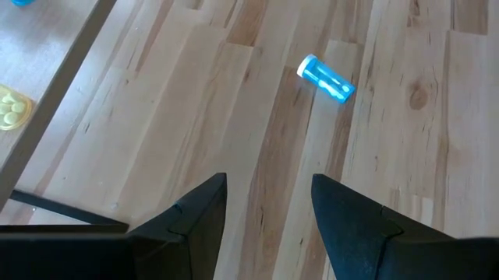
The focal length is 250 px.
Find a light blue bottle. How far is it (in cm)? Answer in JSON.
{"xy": [314, 71], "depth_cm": 28.0}
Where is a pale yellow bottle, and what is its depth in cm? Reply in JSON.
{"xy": [16, 104], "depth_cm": 14.4}
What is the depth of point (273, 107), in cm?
29.1
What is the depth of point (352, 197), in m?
0.081
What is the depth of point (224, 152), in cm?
27.9
